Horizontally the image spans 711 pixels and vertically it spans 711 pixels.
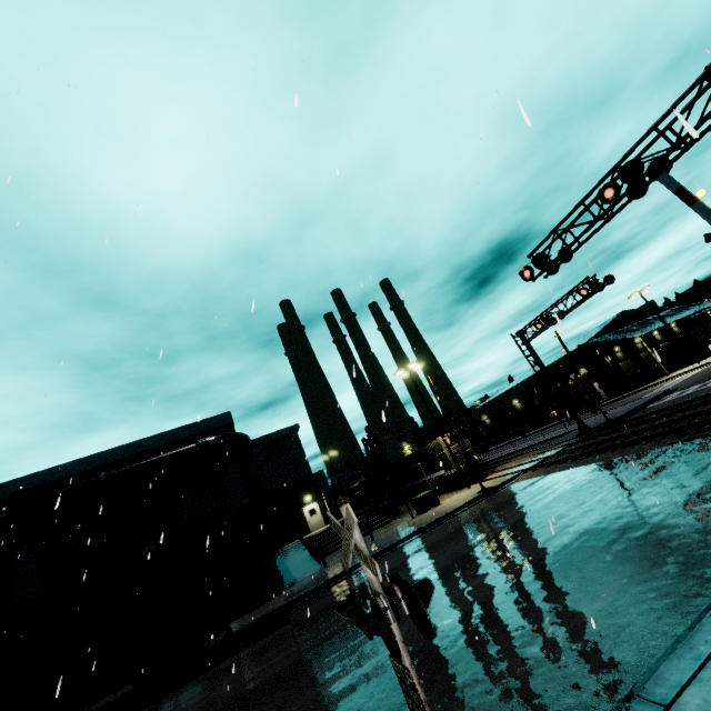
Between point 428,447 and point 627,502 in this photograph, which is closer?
point 627,502

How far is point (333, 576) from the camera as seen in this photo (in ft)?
55.2

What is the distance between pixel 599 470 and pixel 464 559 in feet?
24.3

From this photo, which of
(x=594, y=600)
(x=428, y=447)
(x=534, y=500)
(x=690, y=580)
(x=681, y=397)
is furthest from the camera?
(x=428, y=447)

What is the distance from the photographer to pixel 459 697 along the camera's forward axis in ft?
17.1

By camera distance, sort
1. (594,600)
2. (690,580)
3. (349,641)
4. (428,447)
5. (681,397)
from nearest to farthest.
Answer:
(690,580)
(594,600)
(349,641)
(681,397)
(428,447)

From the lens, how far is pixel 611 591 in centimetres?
603

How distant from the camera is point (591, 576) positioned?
6.81 metres

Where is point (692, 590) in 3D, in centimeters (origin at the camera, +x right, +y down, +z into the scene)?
(488, 340, 515)

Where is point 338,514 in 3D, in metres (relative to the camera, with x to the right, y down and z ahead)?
(-1.70, 15.74, 35.09)

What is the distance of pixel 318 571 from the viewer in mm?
20312

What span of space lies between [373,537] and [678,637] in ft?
70.9

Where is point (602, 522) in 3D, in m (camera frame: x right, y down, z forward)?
(6.31, 4.27, 9.08)

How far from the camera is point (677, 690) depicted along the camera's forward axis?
3.43m

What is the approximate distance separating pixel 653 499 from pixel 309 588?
14.4 metres

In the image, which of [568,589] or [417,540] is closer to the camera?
[568,589]

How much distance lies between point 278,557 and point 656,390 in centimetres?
3809

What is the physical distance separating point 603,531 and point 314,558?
60.7 feet

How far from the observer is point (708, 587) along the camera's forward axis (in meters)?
5.07

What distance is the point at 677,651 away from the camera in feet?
12.7

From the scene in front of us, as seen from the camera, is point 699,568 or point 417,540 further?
point 417,540

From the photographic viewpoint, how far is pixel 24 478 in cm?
1845

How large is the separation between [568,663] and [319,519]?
32.7 meters
